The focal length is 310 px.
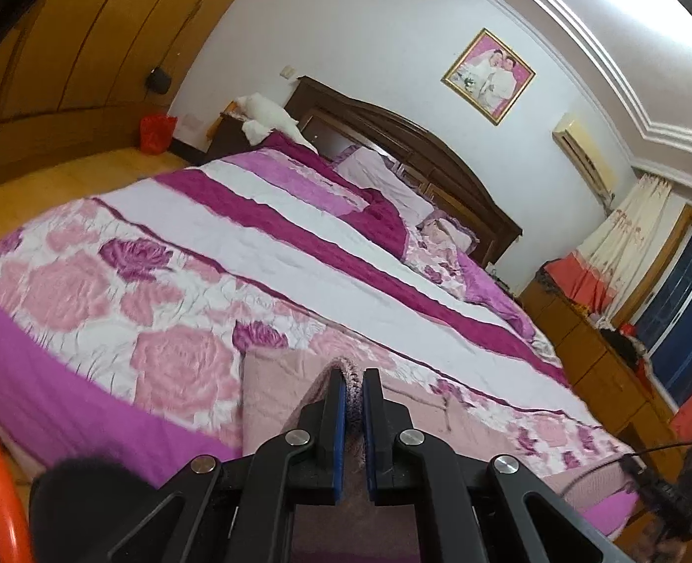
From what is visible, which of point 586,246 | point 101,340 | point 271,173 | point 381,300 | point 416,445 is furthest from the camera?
point 586,246

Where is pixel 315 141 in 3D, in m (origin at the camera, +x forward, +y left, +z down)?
(1.882, 0.208, -0.929)

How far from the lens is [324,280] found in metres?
0.605

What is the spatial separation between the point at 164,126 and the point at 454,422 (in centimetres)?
243.6

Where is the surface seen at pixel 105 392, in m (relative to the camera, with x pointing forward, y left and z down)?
(0.193, 0.213, 0.092)

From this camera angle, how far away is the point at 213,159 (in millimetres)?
1746

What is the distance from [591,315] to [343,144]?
7.328 ft

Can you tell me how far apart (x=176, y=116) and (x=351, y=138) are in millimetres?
1420

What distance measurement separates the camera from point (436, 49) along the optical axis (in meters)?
1.665

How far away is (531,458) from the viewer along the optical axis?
44.4cm

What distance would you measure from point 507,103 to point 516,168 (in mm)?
532

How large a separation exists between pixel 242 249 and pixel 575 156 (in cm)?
267.8

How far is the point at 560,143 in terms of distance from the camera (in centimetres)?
187.7

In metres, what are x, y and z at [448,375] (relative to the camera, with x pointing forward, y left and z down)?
(0.567, -0.206, 0.187)

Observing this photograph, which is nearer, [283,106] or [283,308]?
[283,308]

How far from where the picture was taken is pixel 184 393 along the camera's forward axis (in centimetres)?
24.5

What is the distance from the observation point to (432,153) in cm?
198.0

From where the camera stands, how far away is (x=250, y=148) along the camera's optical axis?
1.663m

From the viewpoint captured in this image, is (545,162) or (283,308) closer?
(283,308)

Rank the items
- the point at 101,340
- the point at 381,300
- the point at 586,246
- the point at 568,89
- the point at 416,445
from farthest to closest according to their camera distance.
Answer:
the point at 586,246 → the point at 568,89 → the point at 381,300 → the point at 101,340 → the point at 416,445

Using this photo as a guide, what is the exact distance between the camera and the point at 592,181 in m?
1.942

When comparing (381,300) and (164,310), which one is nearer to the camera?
(164,310)

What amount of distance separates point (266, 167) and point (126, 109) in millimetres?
1284
